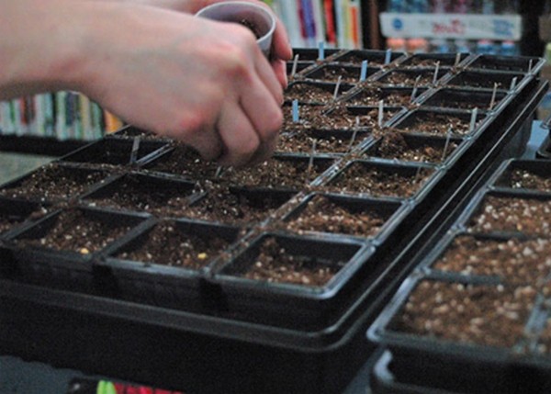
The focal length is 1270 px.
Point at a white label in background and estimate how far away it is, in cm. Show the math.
Pixel: (450, 25)
Edge pixels: (380, 23), (520, 27)
Apparent span = √((520 − 380)² + (27 − 23)²) = 140 px
True span ≈ 22.5 cm
Distance = focal length × true span / apparent span = 1270 × 22.5 / 140 = 204.1 cm
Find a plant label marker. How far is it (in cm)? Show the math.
Pixel: (446, 143)
Edge pixels: (442, 162), (450, 126)
Apparent span = √((450 − 442)² + (162 − 126)²) = 37 px
True span ≈ 3.3 cm
Distance = focal length × true span / apparent span = 1270 × 3.3 / 37 = 113.3 cm
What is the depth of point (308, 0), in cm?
221.9
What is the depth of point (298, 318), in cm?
86.1
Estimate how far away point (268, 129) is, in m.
0.941
